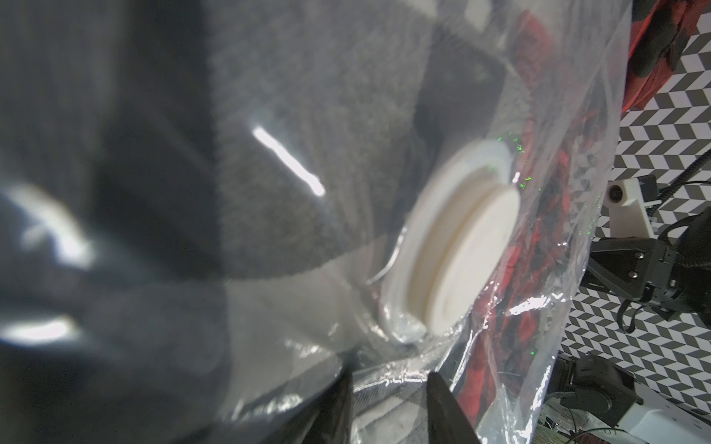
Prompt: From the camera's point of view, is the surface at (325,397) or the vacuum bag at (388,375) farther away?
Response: The vacuum bag at (388,375), I'd say.

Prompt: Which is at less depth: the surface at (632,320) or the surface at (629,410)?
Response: The surface at (629,410), I think.

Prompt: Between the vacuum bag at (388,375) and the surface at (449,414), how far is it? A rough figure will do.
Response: ~4 centimeters

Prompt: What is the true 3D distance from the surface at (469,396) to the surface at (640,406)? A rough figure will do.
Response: 40 centimeters

